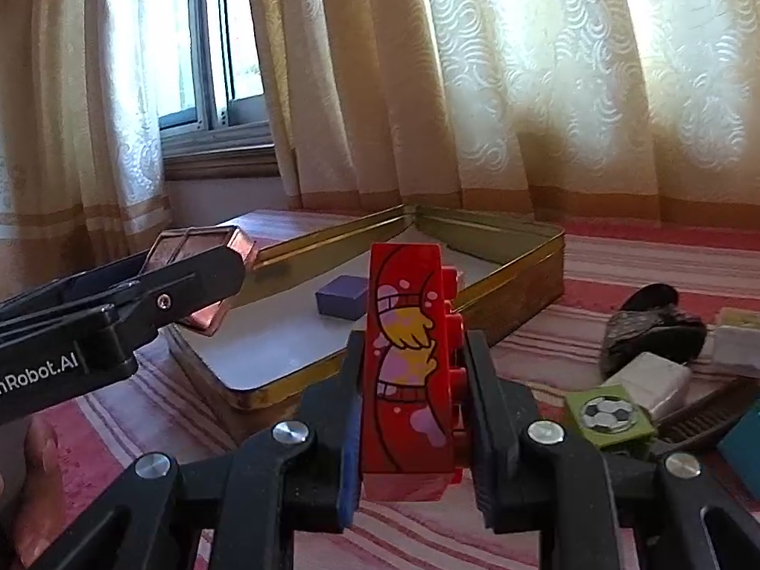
### Estimate how far from the lens the purple block at pixel 342,299 is. I need it in millimetres.
348

### How wide is the red plastic building brick at pixel 413,387, so I know how far to open the claw in millimetres?
23

### Tell me the distance between the camera and the red plastic building brick at pixel 413,387. I need it in millimetres.
95

